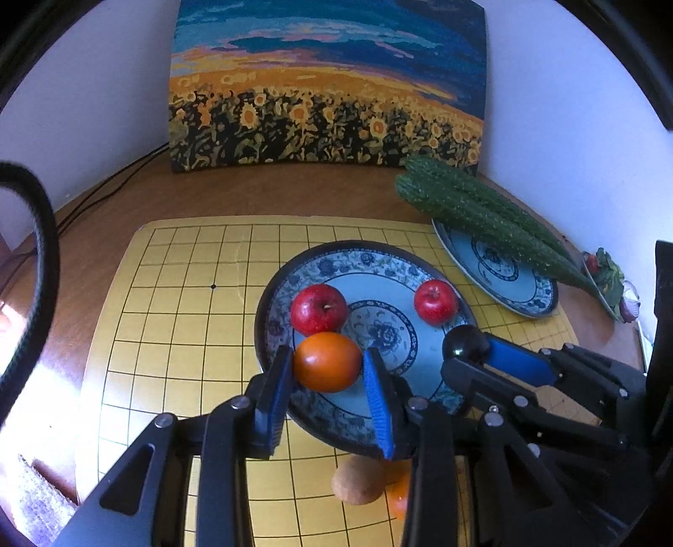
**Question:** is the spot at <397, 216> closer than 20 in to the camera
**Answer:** yes

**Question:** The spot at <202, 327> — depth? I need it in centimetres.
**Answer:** 14.7 cm

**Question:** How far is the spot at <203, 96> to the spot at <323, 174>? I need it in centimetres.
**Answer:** 18.5 cm

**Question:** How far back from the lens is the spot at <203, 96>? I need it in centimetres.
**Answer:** 22.0 cm

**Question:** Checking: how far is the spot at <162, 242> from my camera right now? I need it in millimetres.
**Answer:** 186 mm

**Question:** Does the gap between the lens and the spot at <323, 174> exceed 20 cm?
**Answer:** yes

